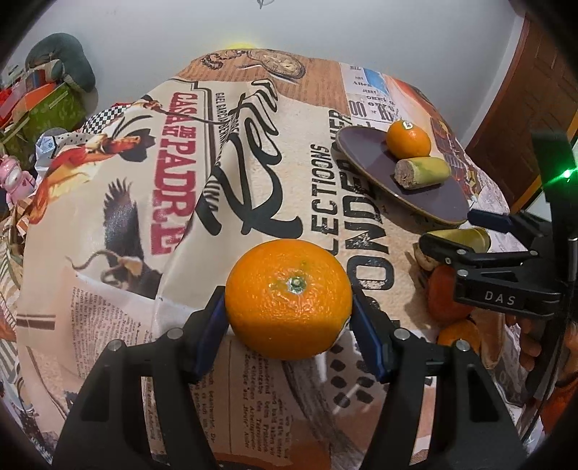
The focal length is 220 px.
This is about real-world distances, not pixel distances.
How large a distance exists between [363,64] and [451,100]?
909mm

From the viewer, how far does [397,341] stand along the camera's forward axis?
69 mm

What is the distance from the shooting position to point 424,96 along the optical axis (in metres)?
0.455

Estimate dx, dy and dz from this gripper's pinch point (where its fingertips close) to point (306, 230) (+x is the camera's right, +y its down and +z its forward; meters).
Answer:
(0.014, -0.037, 0.043)

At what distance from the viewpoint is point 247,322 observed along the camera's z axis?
8.8 centimetres

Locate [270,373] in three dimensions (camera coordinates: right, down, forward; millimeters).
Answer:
(-10, 77, 105)

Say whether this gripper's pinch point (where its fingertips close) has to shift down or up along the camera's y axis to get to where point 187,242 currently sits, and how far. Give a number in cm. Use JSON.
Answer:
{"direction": "up", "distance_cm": 2.9}

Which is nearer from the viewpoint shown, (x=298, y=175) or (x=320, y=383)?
(x=320, y=383)

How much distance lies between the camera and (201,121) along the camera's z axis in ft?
0.746

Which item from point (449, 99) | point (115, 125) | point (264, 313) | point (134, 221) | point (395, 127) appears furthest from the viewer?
point (449, 99)

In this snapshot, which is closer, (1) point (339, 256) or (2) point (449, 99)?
(1) point (339, 256)

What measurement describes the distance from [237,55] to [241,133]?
0.287 m

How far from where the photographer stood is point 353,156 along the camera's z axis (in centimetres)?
21.4

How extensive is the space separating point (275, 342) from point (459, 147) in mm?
559

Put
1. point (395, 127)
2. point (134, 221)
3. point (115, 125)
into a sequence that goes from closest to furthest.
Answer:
point (134, 221) → point (115, 125) → point (395, 127)

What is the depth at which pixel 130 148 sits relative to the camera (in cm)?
16.0

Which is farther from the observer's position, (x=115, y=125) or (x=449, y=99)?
(x=449, y=99)

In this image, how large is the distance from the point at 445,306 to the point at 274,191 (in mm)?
167

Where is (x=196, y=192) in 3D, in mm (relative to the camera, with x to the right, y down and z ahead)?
(-79, -34, 176)

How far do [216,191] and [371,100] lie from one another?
0.389m

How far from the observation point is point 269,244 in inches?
4.21

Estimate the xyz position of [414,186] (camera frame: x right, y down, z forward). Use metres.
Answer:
(0.132, -0.050, 0.205)

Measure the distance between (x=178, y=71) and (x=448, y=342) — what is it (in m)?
1.382

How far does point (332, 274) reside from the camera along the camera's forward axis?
0.320 ft

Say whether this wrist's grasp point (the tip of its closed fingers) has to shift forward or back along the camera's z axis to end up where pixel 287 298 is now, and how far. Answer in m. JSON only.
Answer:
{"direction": "back", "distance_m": 0.044}

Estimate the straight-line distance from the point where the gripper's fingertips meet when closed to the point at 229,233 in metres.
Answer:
0.059

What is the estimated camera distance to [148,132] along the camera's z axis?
181mm
